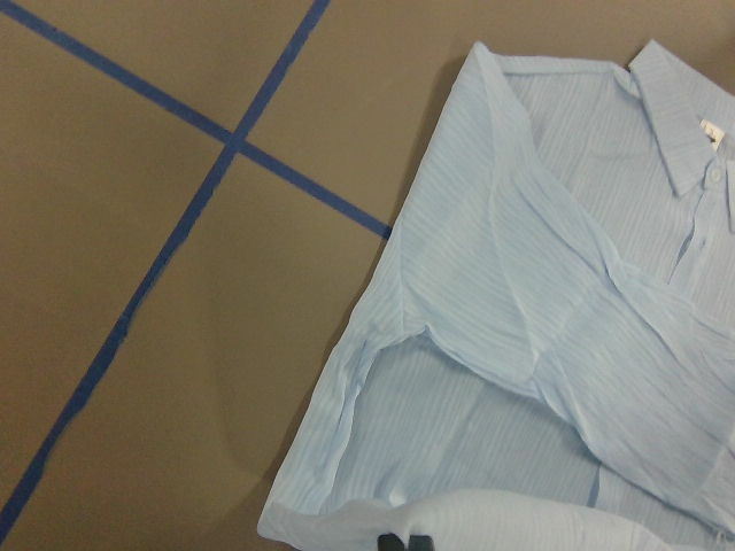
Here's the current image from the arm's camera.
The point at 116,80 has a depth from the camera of 35.6 cm.
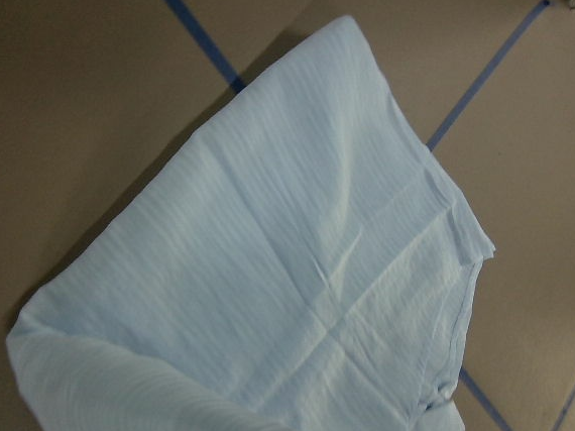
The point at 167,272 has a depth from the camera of 28.8 cm.
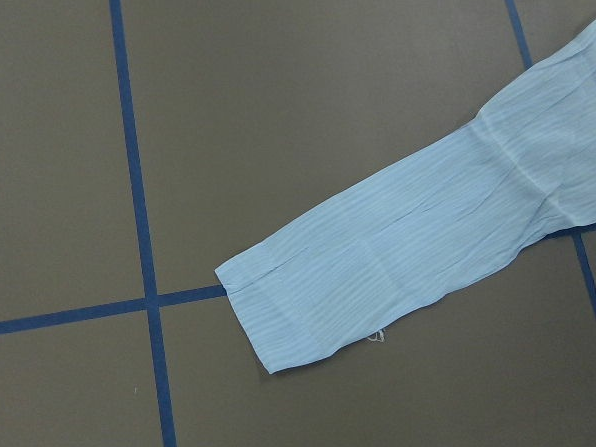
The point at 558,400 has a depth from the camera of 41.5 cm.
